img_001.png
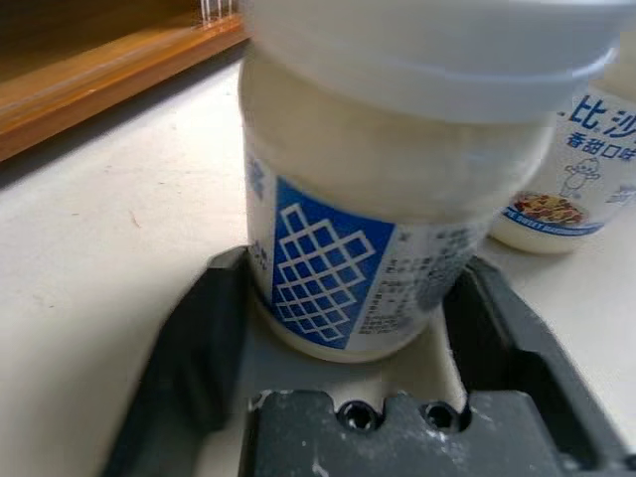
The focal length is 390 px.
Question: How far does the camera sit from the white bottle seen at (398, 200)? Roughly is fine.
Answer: 61 mm

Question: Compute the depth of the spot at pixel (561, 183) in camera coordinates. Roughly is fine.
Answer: 117 mm

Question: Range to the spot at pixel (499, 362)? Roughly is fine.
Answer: 74 mm

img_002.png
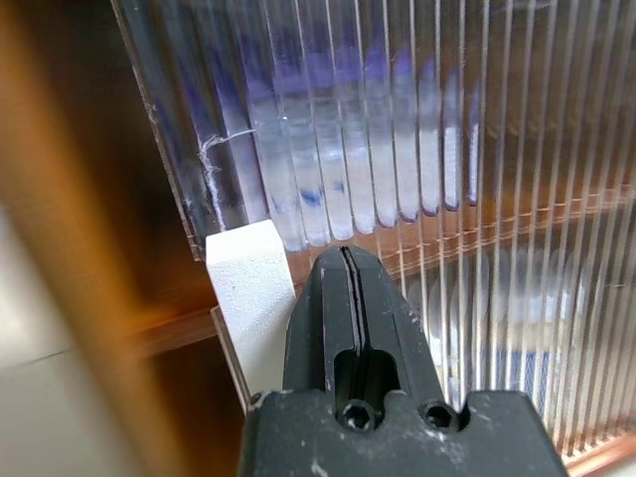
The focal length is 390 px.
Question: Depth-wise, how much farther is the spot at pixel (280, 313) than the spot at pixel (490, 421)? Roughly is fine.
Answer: 35 mm

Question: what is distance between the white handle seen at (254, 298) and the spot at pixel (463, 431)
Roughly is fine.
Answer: 51 mm

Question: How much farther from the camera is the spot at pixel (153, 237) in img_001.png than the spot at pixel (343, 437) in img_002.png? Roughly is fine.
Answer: 71 mm

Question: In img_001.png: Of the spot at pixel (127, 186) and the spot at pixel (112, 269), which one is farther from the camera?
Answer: the spot at pixel (127, 186)

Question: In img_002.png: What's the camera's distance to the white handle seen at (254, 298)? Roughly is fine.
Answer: 91 mm

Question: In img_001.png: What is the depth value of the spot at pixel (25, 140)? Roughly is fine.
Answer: 143 mm

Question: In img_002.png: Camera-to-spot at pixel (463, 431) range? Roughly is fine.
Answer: 62 mm

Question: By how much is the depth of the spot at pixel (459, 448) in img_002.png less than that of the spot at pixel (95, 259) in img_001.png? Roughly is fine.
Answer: 64 mm

